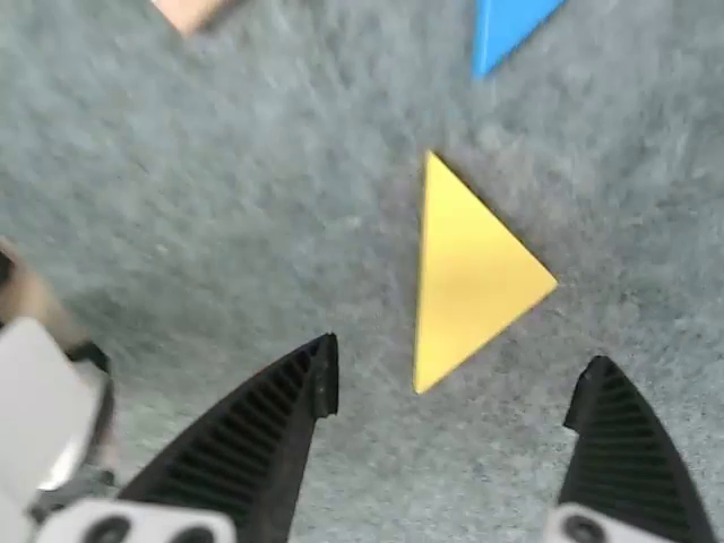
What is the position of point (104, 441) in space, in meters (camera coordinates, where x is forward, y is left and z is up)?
(0.214, 0.112, -0.071)

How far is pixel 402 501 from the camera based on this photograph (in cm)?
24.0

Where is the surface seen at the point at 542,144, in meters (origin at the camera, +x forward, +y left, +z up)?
(0.174, -0.058, 0.043)

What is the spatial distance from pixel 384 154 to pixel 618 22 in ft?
0.273

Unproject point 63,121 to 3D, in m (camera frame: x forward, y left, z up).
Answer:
(0.163, 0.098, 0.048)

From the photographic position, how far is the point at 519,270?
0.184 meters

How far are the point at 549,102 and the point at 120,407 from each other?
0.648 feet

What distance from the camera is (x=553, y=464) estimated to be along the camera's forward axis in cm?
23.4

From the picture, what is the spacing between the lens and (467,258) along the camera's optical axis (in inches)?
7.11

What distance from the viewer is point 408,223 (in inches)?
7.21

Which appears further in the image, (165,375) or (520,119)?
(165,375)

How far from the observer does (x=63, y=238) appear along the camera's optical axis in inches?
6.99

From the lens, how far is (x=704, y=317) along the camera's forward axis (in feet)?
0.677

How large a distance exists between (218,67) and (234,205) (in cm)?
4.4

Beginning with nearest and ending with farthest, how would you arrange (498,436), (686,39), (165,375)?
(686,39)
(165,375)
(498,436)

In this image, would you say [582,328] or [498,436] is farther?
[498,436]

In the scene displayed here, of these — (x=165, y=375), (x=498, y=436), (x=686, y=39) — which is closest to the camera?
(x=686, y=39)

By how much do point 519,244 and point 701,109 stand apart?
2.94 inches

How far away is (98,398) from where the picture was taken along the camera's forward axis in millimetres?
196

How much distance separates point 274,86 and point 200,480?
122mm

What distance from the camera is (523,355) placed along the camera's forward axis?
210 mm

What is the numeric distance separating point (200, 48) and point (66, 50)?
4.0 centimetres

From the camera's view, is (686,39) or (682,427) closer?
(686,39)
